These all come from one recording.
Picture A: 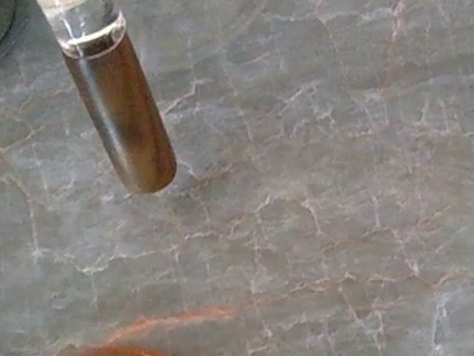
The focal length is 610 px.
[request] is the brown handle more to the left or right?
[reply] Left
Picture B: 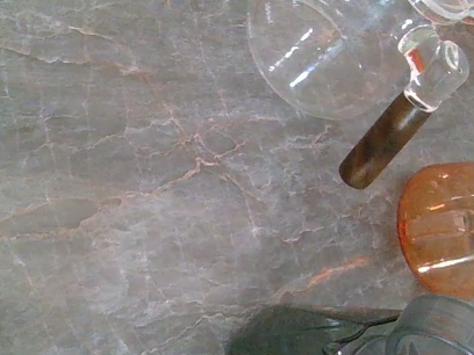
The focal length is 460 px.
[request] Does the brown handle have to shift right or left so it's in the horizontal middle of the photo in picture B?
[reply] Left
